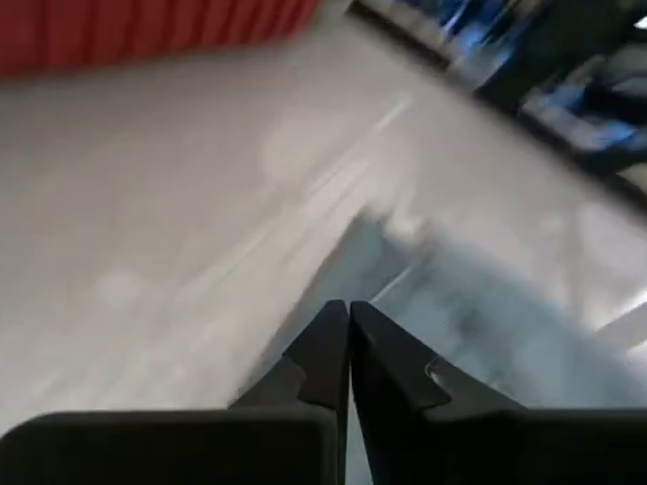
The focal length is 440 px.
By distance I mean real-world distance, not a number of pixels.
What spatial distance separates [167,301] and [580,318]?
0.34m

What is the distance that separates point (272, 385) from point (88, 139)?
0.898 ft

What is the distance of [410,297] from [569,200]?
337mm

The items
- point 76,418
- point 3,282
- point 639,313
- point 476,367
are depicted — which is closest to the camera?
point 76,418

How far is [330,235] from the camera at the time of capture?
315 millimetres

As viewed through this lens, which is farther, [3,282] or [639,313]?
[639,313]

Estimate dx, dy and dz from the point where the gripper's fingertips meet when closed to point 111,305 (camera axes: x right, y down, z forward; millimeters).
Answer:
(-112, 11, 104)

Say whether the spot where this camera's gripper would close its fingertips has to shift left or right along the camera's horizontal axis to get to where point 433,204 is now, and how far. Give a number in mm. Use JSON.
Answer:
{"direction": "right", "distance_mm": 93}

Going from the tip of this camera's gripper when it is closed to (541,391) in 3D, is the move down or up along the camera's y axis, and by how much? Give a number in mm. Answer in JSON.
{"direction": "down", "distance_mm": 79}

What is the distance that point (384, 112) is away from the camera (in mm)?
480

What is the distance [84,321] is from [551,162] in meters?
0.58

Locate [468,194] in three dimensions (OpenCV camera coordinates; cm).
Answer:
(14.3, -4.7, 43.7)

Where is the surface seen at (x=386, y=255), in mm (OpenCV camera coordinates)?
(45, 10, 323)

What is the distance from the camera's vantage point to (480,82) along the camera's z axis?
0.59m

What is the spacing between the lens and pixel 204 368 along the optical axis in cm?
21.3

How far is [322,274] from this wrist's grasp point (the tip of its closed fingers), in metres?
0.18

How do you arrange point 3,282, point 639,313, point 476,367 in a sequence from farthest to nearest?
point 639,313 > point 476,367 > point 3,282

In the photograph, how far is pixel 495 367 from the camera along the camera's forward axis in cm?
29.0

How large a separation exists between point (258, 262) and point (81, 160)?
0.414 ft

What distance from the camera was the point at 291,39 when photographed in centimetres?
49.8

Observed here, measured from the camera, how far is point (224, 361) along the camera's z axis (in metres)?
0.22

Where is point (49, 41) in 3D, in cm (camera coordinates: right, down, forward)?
(-17.5, -12.9, 27.0)

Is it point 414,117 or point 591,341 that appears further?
point 414,117

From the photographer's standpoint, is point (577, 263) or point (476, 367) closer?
point (476, 367)

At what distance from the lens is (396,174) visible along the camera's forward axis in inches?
16.05

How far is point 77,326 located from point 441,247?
264mm

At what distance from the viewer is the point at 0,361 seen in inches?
6.94
